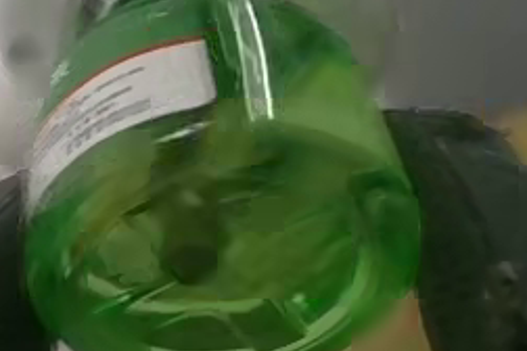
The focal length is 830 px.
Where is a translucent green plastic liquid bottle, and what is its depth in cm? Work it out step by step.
Position in the image: (222, 214)
Edge pixels: (28, 177), (410, 189)
Span in pixels = √((410 - 28)² + (189 - 177)²) = 382 px
Physical span ≈ 3.9 cm
Depth = focal length × physical span / span in pixels = 830 × 3.9 / 382 = 8.5 cm
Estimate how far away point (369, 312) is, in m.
0.09
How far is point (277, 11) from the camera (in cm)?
9.5
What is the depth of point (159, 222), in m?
0.08
